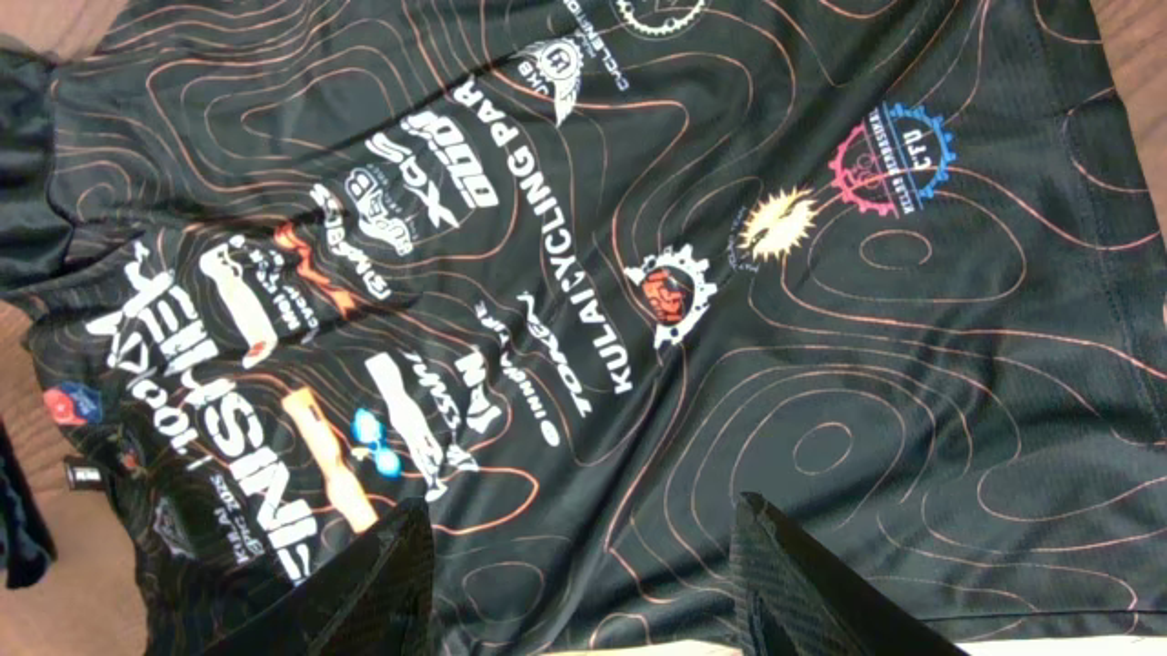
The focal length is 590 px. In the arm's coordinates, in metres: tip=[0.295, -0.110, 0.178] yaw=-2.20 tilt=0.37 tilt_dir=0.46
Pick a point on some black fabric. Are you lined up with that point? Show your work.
Black fabric: pixel (569, 266)
Going straight down, the gripper lands at: (717, 299)
Gap right in the picture ≈ -0.072 m
Gap up in the picture ≈ 0.011 m
Picture right, in the arm's axes = (cos(yaw), sin(yaw)) = (cos(-2.20), sin(-2.20)) = (-0.589, -0.808)
Picture up, in the arm's axes = (-sin(yaw), cos(yaw)) = (0.808, -0.589)
Move = gap right · picture right + gap up · picture up = -0.072 · (-0.589, -0.808) + 0.011 · (0.808, -0.589) = (0.051, 0.052) m
Goal = tip + move = (0.295, -0.110) + (0.051, 0.052) = (0.346, -0.058) m
Length of the move = √(0.051² + 0.052²) = 0.073 m
Lined up (within 0.02 m)? 0.073 ≥ 0.02, so no
